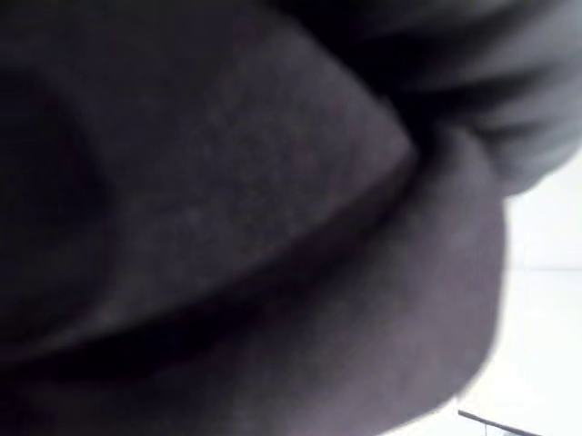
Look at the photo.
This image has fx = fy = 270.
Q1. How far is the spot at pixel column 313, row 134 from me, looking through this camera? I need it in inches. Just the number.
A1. 2.4

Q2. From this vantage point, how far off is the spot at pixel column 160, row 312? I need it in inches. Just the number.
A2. 2.1

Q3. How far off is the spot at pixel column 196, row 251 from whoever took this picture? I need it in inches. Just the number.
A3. 2.2

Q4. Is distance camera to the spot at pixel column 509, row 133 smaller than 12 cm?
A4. Yes

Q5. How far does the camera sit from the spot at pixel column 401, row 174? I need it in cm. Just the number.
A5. 6.5

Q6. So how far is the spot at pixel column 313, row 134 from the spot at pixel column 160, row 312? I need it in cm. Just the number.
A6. 4.8

